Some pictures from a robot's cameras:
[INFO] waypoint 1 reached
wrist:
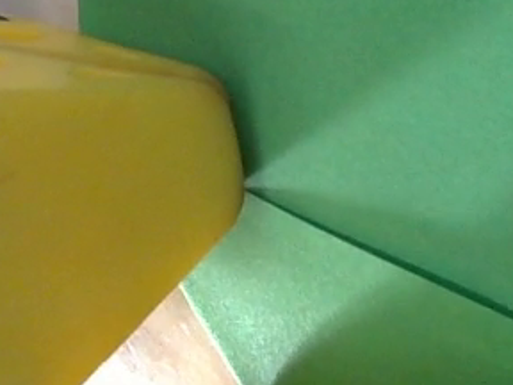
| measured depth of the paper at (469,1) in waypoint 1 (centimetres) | 6 |
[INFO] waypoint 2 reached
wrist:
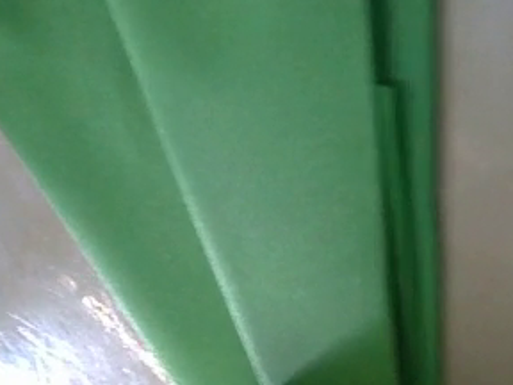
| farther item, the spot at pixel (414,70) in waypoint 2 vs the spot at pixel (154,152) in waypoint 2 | spot at pixel (154,152) in waypoint 2 |
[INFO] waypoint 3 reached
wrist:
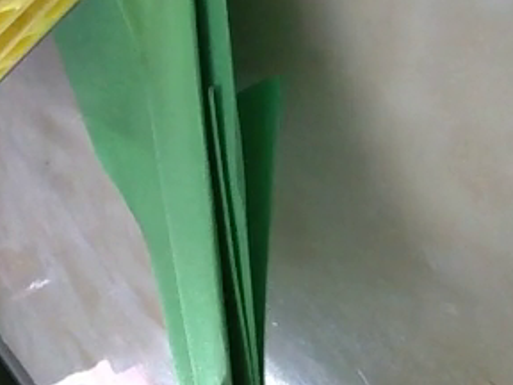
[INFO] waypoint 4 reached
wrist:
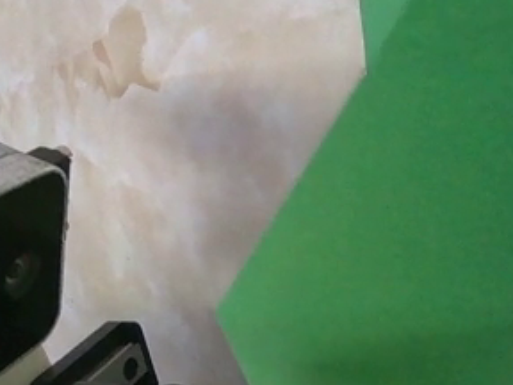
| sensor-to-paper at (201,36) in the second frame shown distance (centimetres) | 8 |
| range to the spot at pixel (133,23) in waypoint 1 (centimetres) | 8 |
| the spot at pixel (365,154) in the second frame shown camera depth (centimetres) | 7 |
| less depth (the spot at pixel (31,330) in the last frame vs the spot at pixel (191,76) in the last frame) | spot at pixel (31,330) in the last frame |
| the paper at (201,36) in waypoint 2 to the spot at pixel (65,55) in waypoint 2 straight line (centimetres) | 3 |
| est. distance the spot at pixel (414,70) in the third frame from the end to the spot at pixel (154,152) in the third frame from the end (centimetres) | 4 |
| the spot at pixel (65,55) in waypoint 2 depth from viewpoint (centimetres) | 10 |
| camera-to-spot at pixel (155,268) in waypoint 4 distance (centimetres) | 23 |
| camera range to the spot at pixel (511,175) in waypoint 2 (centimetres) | 6 |
